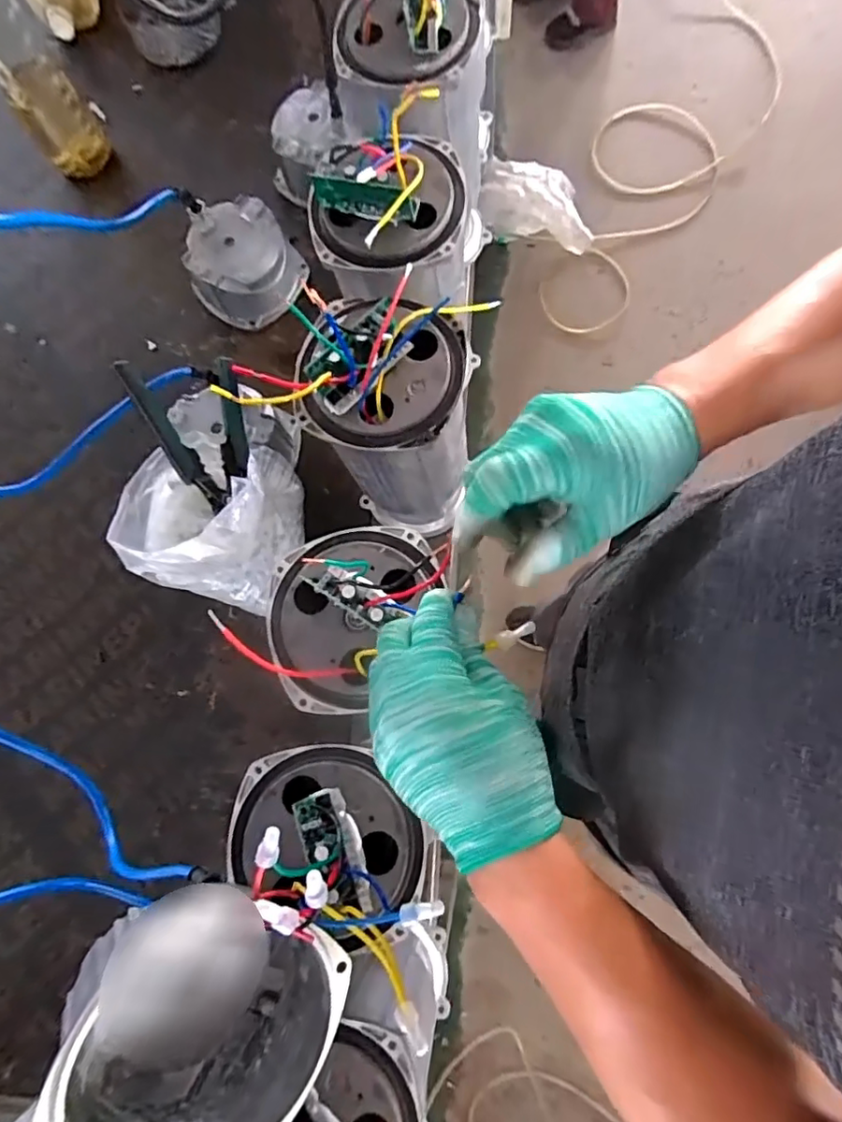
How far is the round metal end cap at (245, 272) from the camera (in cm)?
68.7
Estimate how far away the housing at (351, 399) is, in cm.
52.5
